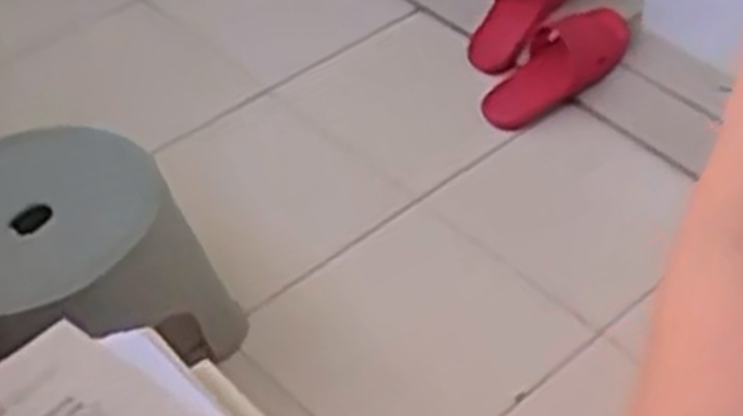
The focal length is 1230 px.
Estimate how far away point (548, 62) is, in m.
1.752
